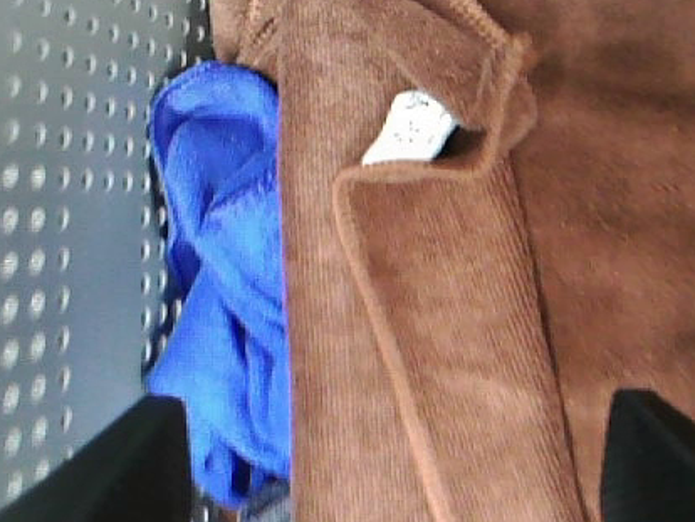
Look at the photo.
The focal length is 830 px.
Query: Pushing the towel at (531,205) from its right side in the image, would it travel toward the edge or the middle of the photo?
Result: the middle
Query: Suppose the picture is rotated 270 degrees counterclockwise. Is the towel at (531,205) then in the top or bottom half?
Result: bottom
